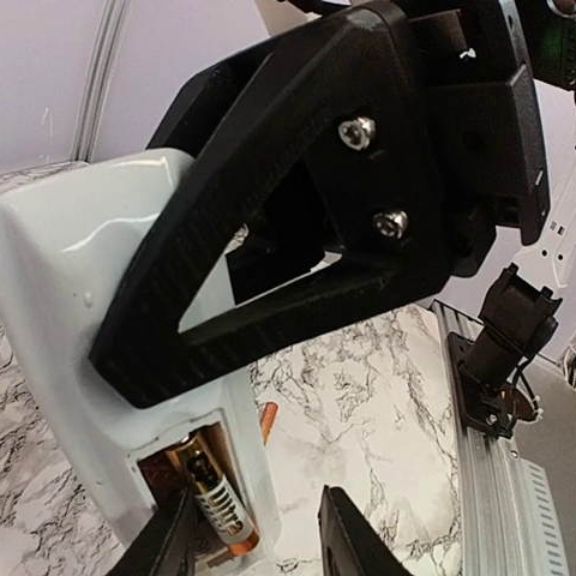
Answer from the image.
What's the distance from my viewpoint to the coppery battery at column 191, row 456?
It's roughly 8.8 cm from the lens.
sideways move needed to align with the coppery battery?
1.5 cm to the left, more or less.
